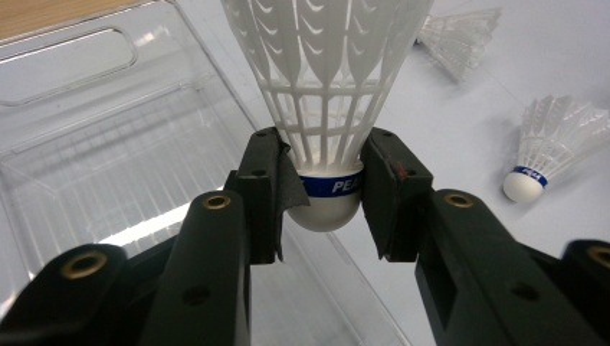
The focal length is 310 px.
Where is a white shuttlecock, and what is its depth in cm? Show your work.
Pixel: (566, 126)
Endpoints: (526, 113), (567, 166)
Apparent size = √((567 − 526)² + (166 − 113)²) = 67 px
True size ≈ 5.1 cm
Depth = focal length × true size ÷ apparent size = 310 × 5.1 ÷ 67 = 23.6 cm
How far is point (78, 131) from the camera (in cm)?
23.1
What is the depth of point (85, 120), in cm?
23.5
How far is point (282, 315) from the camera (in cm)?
19.6
